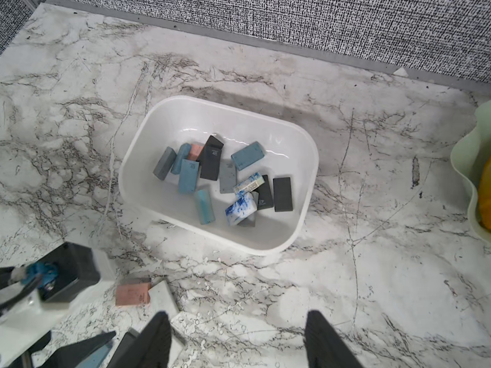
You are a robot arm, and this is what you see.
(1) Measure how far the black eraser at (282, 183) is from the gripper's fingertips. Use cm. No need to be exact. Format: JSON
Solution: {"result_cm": 28}
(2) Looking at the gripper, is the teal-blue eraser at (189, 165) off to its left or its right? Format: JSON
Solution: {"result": "left"}
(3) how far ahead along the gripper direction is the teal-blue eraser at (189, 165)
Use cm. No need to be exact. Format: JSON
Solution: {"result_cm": 28}
